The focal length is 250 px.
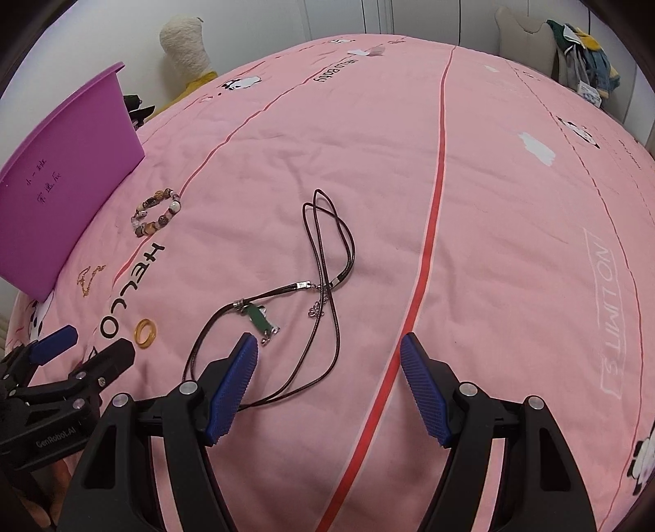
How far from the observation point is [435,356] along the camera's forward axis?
0.391ft

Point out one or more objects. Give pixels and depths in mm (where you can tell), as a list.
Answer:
- bedspread [491, 225]: 156 mm
- plush toy [184, 53]
- beaded bracelet [156, 212]
- purple tub [62, 192]
- gold ring [145, 332]
- green pendant [259, 318]: 141 mm

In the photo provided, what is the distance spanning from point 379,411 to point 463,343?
58 mm

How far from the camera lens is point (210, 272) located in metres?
0.17

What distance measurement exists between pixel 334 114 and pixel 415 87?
7.13 inches

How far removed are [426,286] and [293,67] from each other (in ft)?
1.95

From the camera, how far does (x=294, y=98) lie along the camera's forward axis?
12.16 inches

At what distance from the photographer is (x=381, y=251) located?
15.6cm

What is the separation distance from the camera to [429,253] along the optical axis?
15.1 centimetres

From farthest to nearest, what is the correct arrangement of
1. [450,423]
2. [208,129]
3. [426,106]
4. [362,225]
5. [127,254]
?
[208,129]
[426,106]
[127,254]
[362,225]
[450,423]

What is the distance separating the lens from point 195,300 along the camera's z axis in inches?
6.09

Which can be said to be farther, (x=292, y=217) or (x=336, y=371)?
(x=292, y=217)

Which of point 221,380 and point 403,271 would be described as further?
point 403,271

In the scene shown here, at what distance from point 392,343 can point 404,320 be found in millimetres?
15

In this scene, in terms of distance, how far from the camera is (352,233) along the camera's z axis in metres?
0.17

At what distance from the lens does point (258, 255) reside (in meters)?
0.17

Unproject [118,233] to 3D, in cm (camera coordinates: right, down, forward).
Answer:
(-24.1, -5.3, 21.0)

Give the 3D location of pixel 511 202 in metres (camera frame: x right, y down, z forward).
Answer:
(0.155, -0.066, 0.166)
